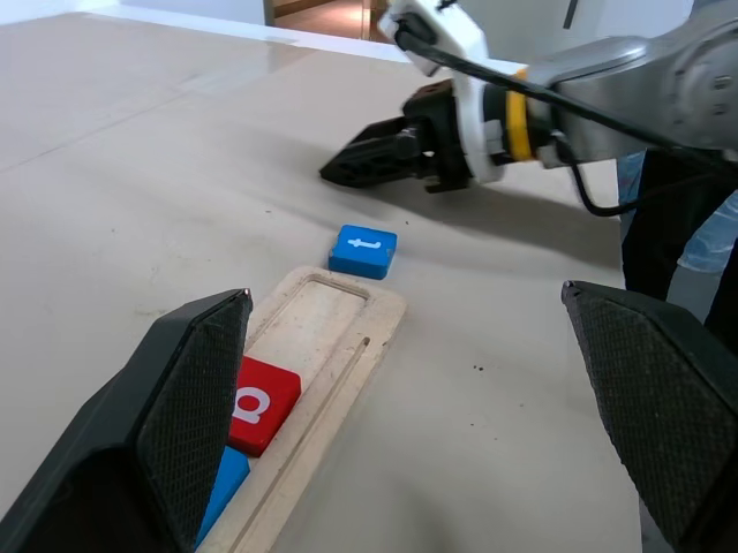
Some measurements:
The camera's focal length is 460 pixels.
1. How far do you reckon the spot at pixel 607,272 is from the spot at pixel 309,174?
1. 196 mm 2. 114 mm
1
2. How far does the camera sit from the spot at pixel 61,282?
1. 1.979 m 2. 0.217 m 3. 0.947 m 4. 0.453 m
2
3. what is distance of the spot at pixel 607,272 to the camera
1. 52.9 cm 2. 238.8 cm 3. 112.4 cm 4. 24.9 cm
4
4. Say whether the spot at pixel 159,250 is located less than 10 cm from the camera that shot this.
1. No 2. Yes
1
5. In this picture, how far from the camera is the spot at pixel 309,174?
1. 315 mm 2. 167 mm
1
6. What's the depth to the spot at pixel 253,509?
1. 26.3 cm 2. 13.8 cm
2
